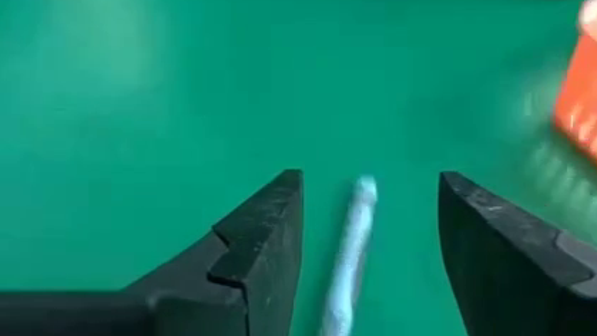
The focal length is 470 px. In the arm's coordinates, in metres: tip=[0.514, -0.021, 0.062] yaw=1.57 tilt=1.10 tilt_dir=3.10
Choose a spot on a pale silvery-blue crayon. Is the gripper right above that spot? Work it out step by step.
Pale silvery-blue crayon: at (346, 278)
Spot straight below the gripper: (357, 285)
Error right in the picture ≈ -0.003 m
Error up in the picture ≈ 0.002 m
Picture right, in the arm's axes = (cos(yaw), sin(yaw)) = (cos(1.57), sin(1.57)) = (0.001, 1.000)
Picture up, in the arm's axes = (-sin(yaw), cos(yaw)) = (-1.000, 0.001)
Move = error right × picture right + error up × picture up = -0.003 × (0.001, 1.000) + 0.002 × (-1.000, 0.001) = (-0.002, -0.003) m
Target = tip + move = (0.514, -0.021) + (-0.002, -0.003) = (0.512, -0.024) m
Distance to move = √((-0.002)² + (-0.003)²) = 0.004 m
Lined up (within 0.02 m)? 0.004 < 0.02, so yes
